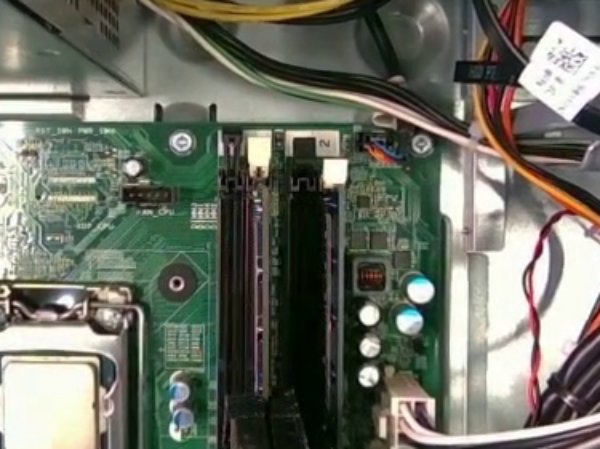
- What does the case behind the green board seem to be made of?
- It seems to be made of bare, shiny metal.
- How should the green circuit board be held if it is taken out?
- By its edges.
- How far is the surface at x=180, y=251 from where the picture was taken, in m?
- Roughly 0.193 m.
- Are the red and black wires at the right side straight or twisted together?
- They are twisted together.
- What distance separates the CPU socket @ x=48, y=411 from the camera, in m?
- Roughly 0.188 m.
- Estimate the camera's range to the motherboard @ x=87, y=246. [m]
- Roughly 0.191 m.
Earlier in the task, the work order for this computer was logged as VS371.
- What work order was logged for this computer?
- VS371
